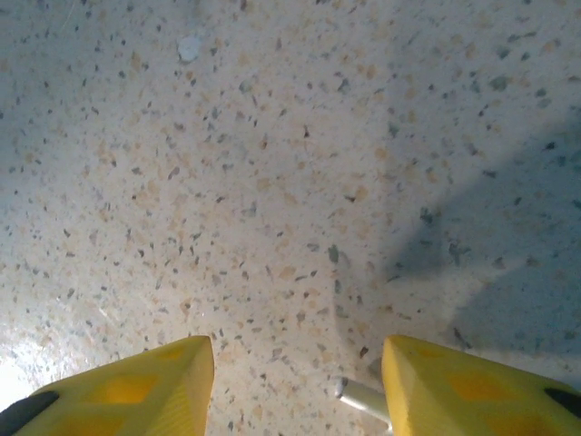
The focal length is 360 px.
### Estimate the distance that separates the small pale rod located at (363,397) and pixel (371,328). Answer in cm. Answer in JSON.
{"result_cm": 2.2}

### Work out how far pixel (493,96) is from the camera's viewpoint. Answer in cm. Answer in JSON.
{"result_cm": 8.4}

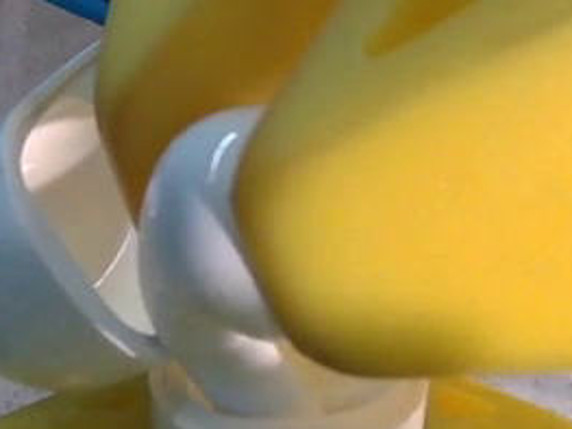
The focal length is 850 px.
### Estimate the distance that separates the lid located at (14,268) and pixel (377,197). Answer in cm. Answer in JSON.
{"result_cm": 2.4}

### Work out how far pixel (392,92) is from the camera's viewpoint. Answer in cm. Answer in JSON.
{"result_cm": 4.0}

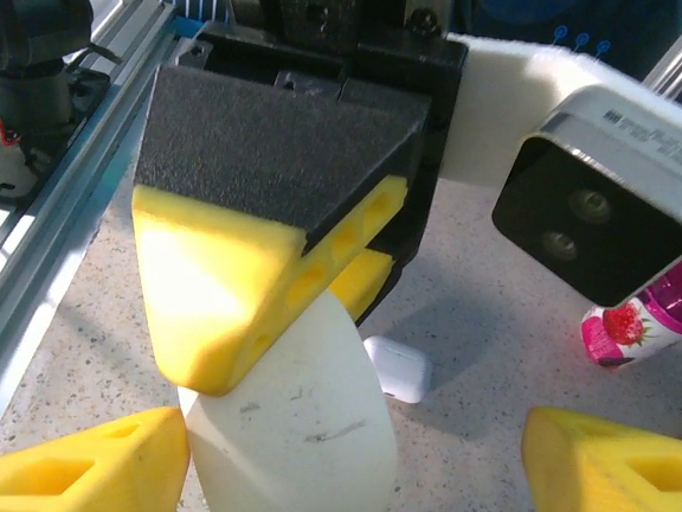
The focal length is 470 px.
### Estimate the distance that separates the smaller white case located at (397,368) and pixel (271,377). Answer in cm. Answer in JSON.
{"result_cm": 27.6}

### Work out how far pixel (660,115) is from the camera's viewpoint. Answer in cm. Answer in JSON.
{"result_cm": 9.9}

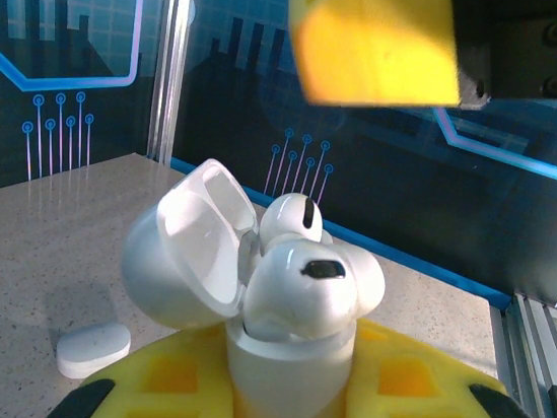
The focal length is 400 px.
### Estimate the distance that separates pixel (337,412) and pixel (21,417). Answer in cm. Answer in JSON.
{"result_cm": 33.8}

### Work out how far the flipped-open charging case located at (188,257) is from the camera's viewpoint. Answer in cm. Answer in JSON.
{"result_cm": 5.8}

